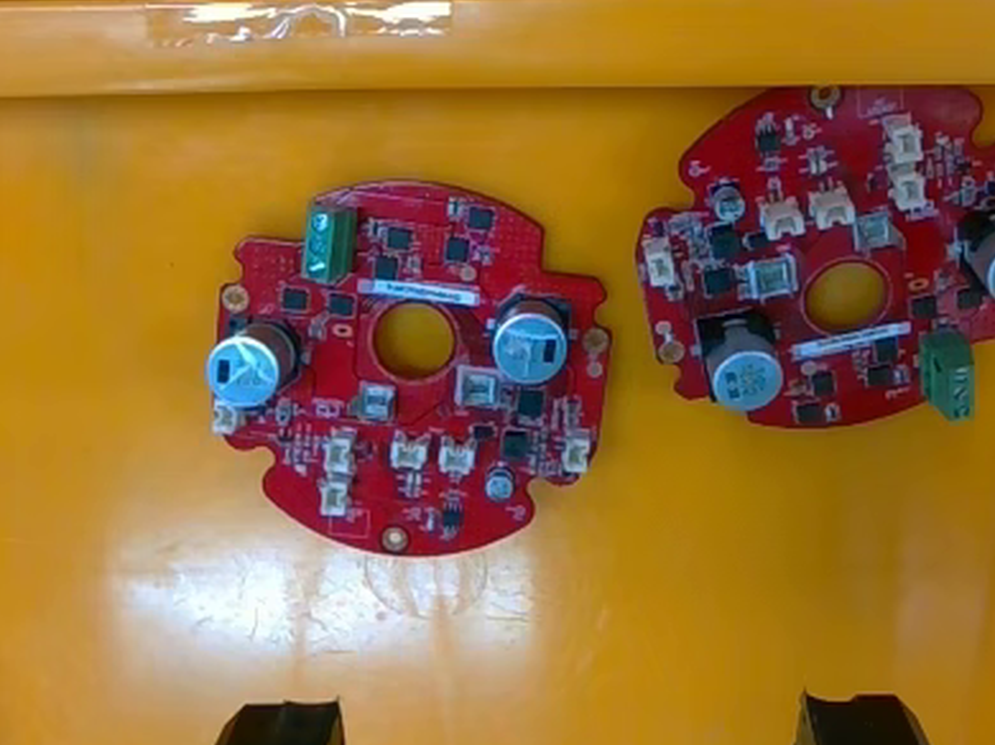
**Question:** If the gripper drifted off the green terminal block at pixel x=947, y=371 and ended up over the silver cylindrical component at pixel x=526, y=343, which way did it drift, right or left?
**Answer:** left

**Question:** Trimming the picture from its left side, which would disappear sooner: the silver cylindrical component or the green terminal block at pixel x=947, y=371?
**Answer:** the silver cylindrical component

